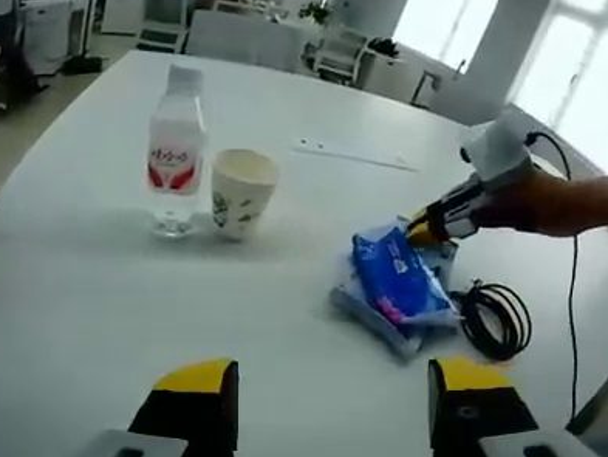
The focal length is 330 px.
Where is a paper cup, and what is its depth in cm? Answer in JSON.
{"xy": [243, 208], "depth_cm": 31.7}
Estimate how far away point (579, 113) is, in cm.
199.7
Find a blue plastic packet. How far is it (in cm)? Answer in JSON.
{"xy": [406, 292], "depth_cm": 33.4}
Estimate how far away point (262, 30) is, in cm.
105.9
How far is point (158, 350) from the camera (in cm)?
21.7
